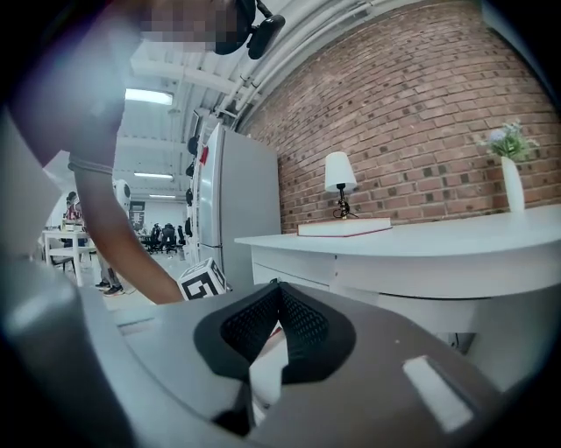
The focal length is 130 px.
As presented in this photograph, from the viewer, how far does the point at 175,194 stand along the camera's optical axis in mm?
5274

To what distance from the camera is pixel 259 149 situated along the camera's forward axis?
1006mm

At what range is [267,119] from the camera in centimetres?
138.1

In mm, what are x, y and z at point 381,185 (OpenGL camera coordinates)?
(527, 189, -585)

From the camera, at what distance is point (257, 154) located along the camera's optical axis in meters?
0.984

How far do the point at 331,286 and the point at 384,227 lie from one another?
0.784 feet

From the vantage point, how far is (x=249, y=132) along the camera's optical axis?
68.67 inches

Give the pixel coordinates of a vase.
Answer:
(510, 176)

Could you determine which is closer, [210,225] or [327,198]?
[210,225]

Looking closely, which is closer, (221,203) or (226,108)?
(221,203)

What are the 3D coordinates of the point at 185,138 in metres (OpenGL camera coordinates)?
(-2.227, 1.958, -2.416)

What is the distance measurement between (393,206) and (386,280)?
569 millimetres

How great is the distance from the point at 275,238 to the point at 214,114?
2.488 meters

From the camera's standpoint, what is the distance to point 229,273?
77.7cm

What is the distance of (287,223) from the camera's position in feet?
3.729

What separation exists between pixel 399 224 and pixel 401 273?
21.50 inches

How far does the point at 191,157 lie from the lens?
3.230 meters

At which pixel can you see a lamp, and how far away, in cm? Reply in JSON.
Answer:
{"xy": [341, 179], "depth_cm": 55.7}

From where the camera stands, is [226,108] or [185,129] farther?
[185,129]
